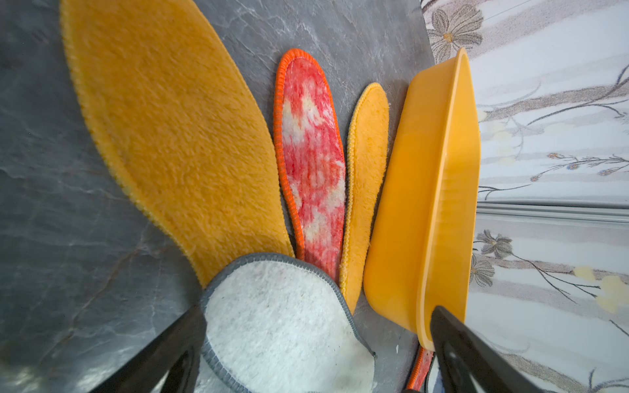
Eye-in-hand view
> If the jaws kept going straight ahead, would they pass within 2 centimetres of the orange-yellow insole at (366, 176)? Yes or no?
no
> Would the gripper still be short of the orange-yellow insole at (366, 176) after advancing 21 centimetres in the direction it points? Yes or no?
no
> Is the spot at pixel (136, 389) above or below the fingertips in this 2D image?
below
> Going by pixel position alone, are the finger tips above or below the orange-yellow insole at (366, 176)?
below
